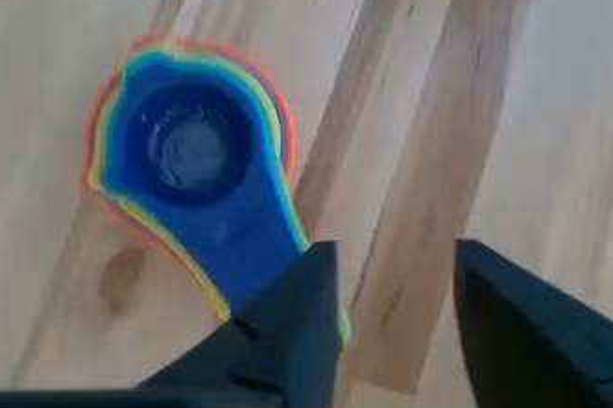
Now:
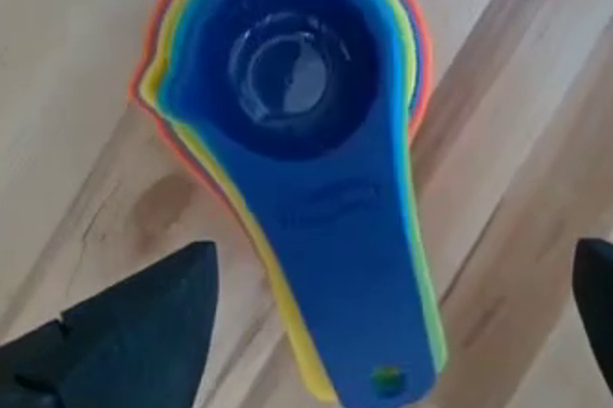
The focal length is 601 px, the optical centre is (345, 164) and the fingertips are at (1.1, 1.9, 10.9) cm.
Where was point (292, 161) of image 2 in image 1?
[205, 206]
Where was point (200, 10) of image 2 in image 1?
[121, 117]
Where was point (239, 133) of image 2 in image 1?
[165, 196]
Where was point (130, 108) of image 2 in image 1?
[82, 202]
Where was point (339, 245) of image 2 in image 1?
[251, 258]
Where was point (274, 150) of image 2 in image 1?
[192, 202]
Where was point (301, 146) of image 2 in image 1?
[210, 196]
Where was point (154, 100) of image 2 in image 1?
[99, 186]
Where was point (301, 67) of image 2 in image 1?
[200, 143]
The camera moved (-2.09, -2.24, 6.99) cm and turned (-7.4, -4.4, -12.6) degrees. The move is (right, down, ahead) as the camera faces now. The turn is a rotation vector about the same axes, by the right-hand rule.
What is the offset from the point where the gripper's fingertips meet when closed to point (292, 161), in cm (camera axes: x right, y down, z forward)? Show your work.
In image 1: (205, 206)
Lens distortion: small
Without the rotation = (205, 206) rotated by (7.4, 4.4, 12.6) degrees = (255, 103)
Shift in y = 103 - 161 = -58 px
Pixels from centre = 103 - 164 = -61 px
Depth = (focal length · move down - pixels from centre · move ahead) / shift = (601 · (-2.24) - (-61) · 6.99) / (-58) = (-1346.24 - (-426.39)) / (-58) = -919.85 / (-58) = 15.9 cm
Right of the camera = (x - centre x) · depth / focal length = (292 - 345) · 15.9 / 601 = -1.4 cm
Down from the camera = (y - centre y) · depth / focal length = (161 - 164) · 15.9 / 601 = -0.1 cm
From the fingertips = (right, down, depth) - fingertips = (-1.4, -0.1, 15.9) - (1.1, 1.9, 10.9) = (-2.5, -2.0, 5.0) cm
Would the fingertips close on that exact spot? no
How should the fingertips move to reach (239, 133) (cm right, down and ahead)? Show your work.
In image 1: (165, 196)
Lens distortion: small
Without the rotation = (165, 196) rotated by (7.4, 4.4, 12.6) degrees = (219, 84)
Shift in y = 84 - 133 = -49 px
Pixels from centre = 84 - 164 = -80 px
Depth = (focal length · move down - pixels from centre · move ahead) / shift = (601 · (-2.24) - (-80) · 6.99) / (-49) = (-1346.24 - (-559.2)) / (-49) = -787.04 / (-49) = 16.1 cm
Right of the camera = (x - centre x) · depth / focal length = (239 - 345) · 16.1 / 601 = -2.8 cm
Down from the camera = (y - centre y) · depth / focal length = (133 - 164) · 16.1 / 601 = -0.8 cm
From the fingertips = (right, down, depth) - fingertips = (-2.8, -0.8, 16.1) - (1.1, 1.9, 10.9) = (-3.9, -2.7, 5.2) cm
Would the fingertips close on that exact spot? no
